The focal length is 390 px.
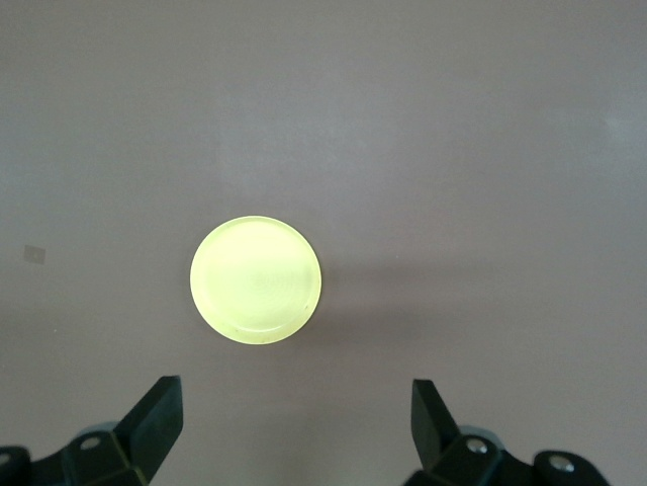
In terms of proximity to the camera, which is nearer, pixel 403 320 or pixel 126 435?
pixel 126 435

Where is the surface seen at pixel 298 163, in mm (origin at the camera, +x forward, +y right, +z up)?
(551, -39, 114)

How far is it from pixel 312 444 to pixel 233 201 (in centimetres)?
39.1

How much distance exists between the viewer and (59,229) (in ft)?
1.84

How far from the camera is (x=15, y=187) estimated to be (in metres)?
0.55

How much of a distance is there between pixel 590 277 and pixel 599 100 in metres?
0.25

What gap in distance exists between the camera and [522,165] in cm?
55.3

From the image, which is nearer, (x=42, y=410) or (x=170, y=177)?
(x=170, y=177)

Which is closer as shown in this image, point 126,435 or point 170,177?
point 126,435

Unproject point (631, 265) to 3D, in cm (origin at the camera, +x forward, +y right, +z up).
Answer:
(57.2, 45.1, -3.1)

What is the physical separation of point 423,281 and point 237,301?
0.27 meters

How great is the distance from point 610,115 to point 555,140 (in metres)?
0.08

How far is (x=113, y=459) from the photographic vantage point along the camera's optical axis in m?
0.10

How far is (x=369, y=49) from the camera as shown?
0.53 metres

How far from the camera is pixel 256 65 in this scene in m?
0.53

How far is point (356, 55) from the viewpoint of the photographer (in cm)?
53.3

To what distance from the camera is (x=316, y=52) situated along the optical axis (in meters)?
0.53

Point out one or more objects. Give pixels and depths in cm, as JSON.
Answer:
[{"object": "yellow plate", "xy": [256, 280], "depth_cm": 57.0}]
